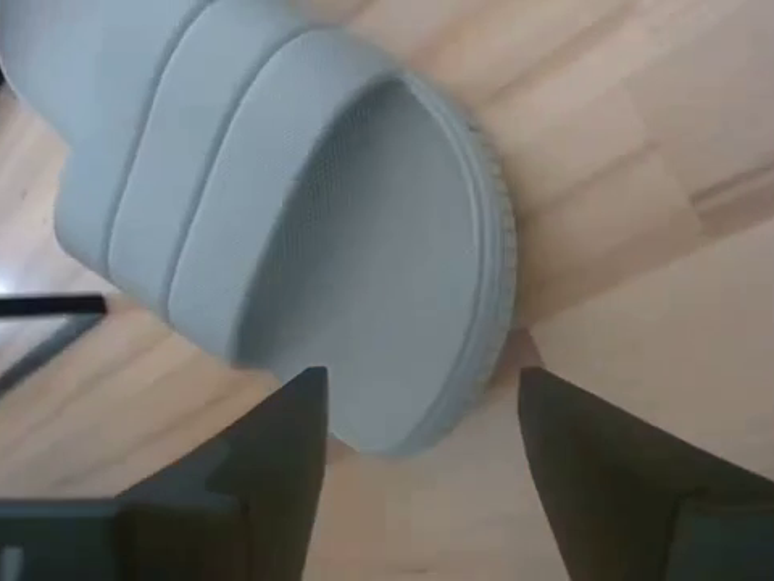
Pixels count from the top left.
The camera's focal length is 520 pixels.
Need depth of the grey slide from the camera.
approx. 12.7 cm
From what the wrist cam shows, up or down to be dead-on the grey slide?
up
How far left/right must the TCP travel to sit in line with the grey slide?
left: 3.6 cm
